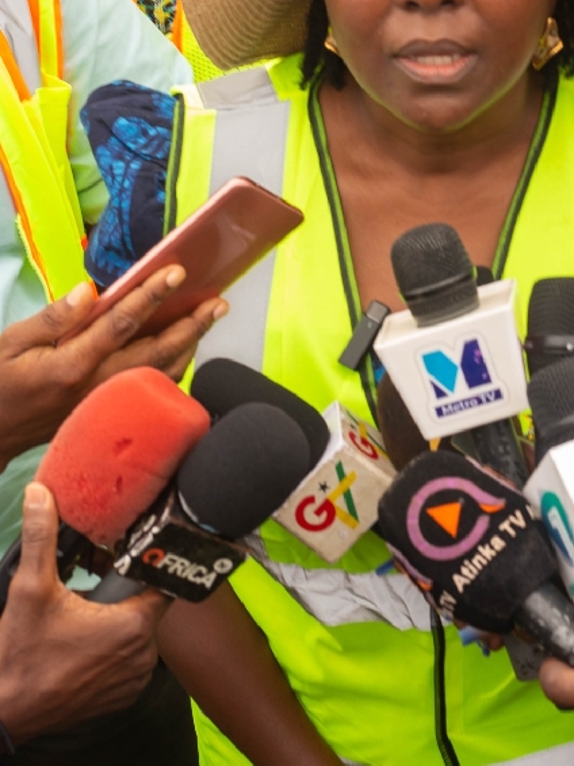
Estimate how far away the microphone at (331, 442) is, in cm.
185.7
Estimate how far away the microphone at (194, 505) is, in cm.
176.0
